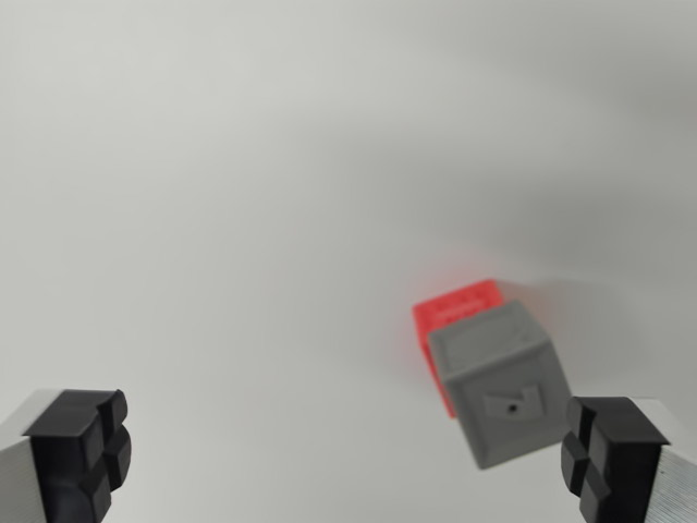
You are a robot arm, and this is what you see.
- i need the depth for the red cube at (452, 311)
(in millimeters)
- 335 mm
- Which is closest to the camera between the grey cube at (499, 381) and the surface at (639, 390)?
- The grey cube at (499, 381)
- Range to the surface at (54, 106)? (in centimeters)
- 32.6 cm
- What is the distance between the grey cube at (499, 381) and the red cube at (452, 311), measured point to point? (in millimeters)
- 81 mm
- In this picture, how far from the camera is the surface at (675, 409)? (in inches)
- 15.0 in
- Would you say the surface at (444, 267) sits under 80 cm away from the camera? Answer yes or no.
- Yes
